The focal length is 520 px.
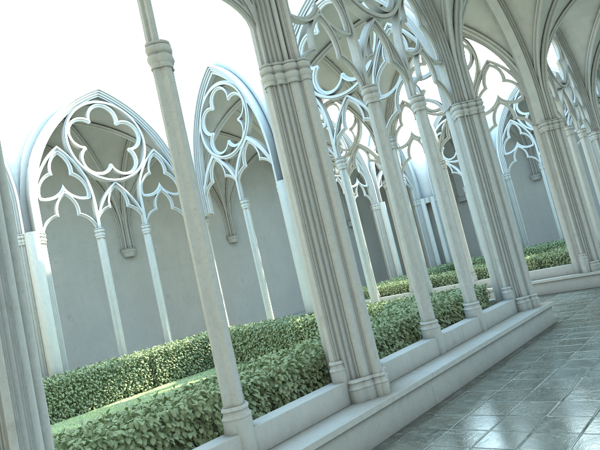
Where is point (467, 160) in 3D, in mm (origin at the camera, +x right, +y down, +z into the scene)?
(2922, -1127, 9043)

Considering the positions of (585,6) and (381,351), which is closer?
(381,351)

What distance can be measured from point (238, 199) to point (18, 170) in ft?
34.8

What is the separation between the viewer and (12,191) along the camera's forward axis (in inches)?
454

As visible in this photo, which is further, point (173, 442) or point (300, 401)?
point (300, 401)

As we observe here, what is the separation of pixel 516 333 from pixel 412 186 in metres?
16.8

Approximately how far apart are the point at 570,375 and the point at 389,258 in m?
15.6

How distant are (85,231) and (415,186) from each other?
14.4 metres

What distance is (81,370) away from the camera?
1086 centimetres

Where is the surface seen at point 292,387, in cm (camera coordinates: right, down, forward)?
(-8, 174, 556)

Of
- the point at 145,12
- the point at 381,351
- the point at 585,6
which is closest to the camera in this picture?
the point at 145,12

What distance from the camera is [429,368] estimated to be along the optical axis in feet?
20.0

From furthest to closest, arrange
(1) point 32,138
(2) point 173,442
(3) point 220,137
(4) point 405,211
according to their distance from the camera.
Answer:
(3) point 220,137 > (1) point 32,138 > (4) point 405,211 > (2) point 173,442

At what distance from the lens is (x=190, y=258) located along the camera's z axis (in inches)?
769

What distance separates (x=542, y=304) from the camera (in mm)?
8818

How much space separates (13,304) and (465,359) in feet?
17.0

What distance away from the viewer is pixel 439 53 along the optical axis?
9.18m

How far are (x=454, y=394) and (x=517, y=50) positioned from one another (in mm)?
9597

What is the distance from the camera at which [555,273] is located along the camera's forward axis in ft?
41.9

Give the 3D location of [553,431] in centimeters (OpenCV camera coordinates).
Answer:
(211, 172, 432)

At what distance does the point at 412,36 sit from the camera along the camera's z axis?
9782 mm

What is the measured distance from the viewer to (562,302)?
428 inches

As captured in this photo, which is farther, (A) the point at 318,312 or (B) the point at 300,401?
(A) the point at 318,312
